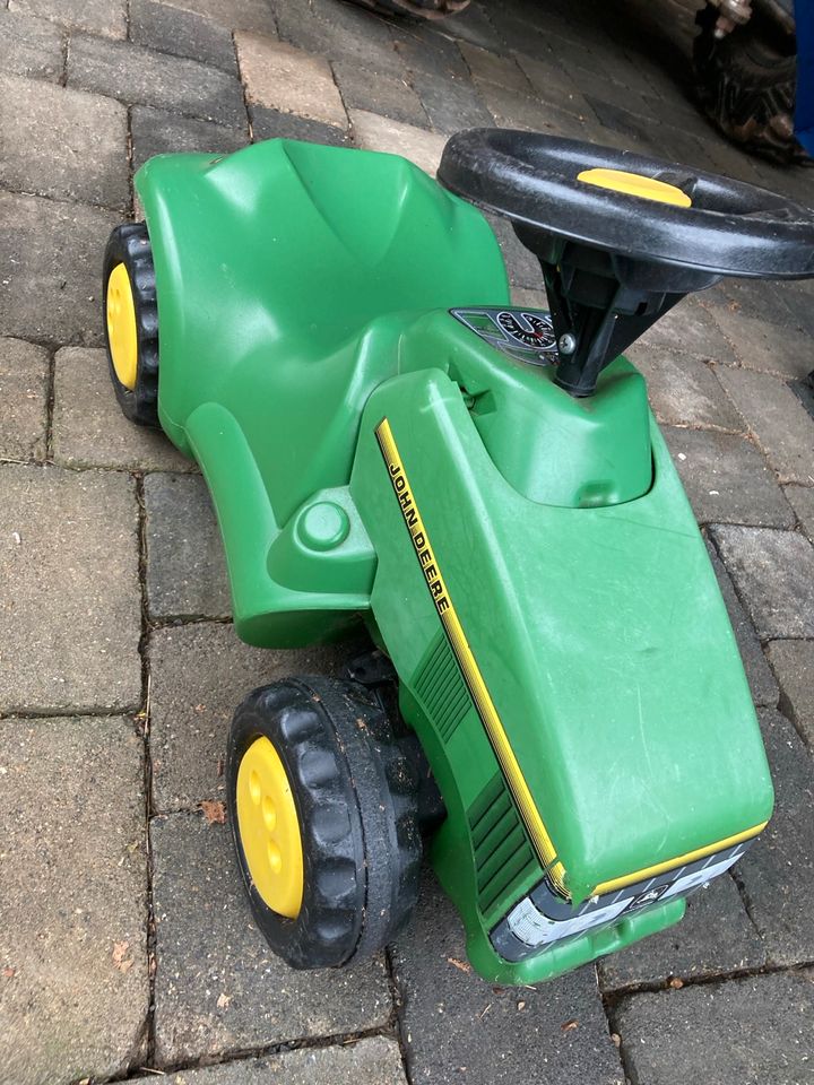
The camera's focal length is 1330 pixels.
(1) The yellow stripe decal at (467, 659), length end to end?
Solution: The maximum extent of the yellow stripe decal at (467, 659) is roughly 24.1 centimetres.
(2) What's your best estimate of how long the black tire at (335, 817) is?
Solution: The span of the black tire at (335, 817) along its longest direction is 13.8 centimetres.
(3) So how far away from us is the yellow stripe decal at (467, 659) in this picture?
Solution: The camera is separated from the yellow stripe decal at (467, 659) by 64.2 centimetres.
(4) would the green plastic body be more than 50 centimetres across
Solution: Nope
(5) How far from the camera would you say the black tire at (335, 817) is?
Solution: The camera sees the black tire at (335, 817) at a depth of 64.4 centimetres.
